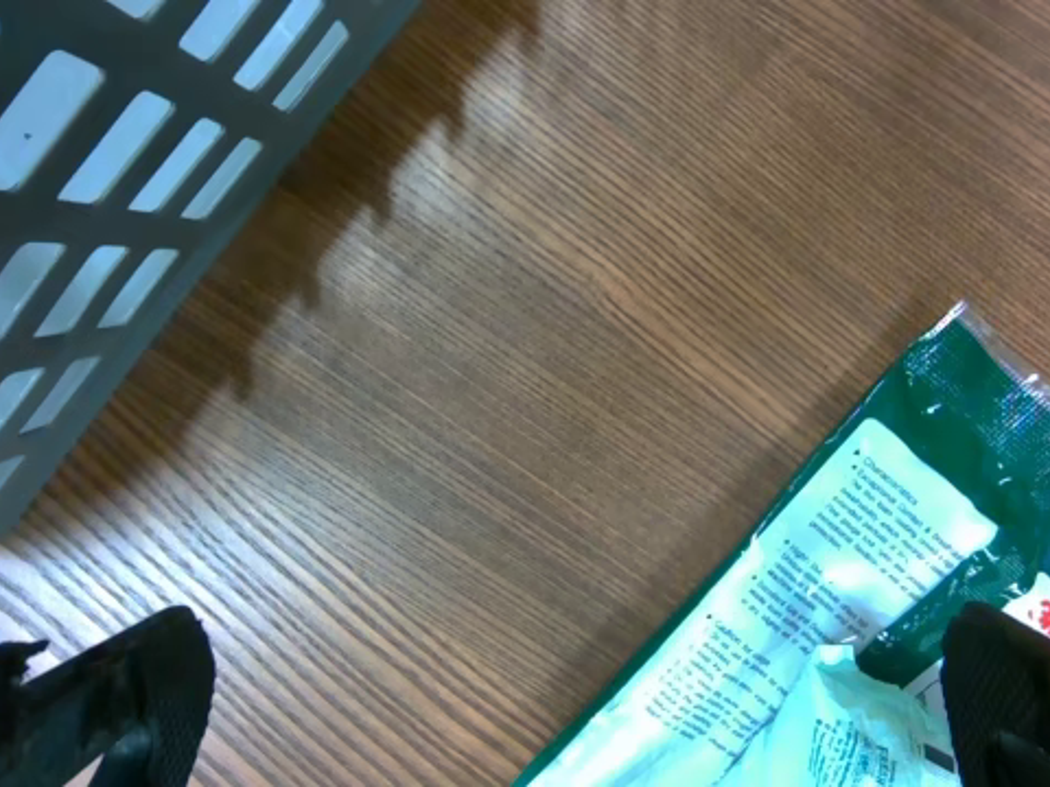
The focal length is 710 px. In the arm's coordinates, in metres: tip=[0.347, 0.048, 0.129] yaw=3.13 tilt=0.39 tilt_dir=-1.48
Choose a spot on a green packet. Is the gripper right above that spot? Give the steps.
Green packet: pixel (965, 499)
Spot straight below the gripper: (597, 469)
Gap right in the picture ~ 0.116 m
Gap up in the picture ~ -0.006 m
Picture right, in the arm's axes = (cos(yaw), sin(yaw)) = (cos(3.13), sin(3.13)) = (-1.000, 0.012)
Picture up, in the arm's axes = (-sin(yaw), cos(yaw)) = (-0.012, -1.000)
Move = gap right * picture right + gap up * picture up = 0.116 * (-1.000, 0.012) + (-0.006) * (-0.012, -1.000) = (-0.116, 0.007) m
Target = tip + move = (0.347, 0.048) + (-0.116, 0.007) = (0.231, 0.055) m
Distance to move = sqrt((-0.116)**2 + 0.007**2) = 0.116 m
Lined up (within 0.02 m)? 0.116 >= 0.02, so no
